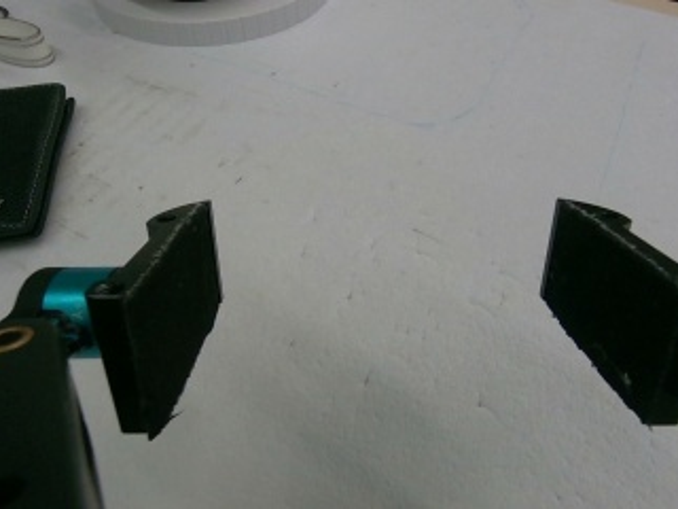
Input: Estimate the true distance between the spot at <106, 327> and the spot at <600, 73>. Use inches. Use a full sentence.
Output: The estimated distance from the spot at <600, 73> to the spot at <106, 327> is 11.4 in.
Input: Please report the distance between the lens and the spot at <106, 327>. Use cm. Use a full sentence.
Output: Relative to the camera, the spot at <106, 327> sits at a depth of 7.3 cm.
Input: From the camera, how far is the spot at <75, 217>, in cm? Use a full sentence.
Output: From where the picture was taken, the spot at <75, 217> is about 19.8 cm away.
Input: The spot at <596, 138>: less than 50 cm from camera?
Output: Yes.
